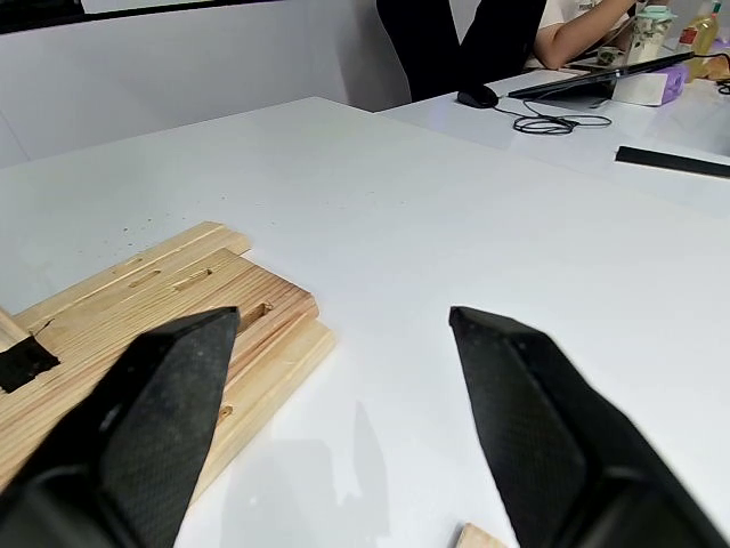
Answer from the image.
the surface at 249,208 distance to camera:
46.7 cm
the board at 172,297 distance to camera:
29.9 cm
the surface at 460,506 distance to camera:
19.1 cm
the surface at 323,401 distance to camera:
24.4 cm
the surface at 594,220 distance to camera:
39.6 cm
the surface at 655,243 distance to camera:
35.7 cm
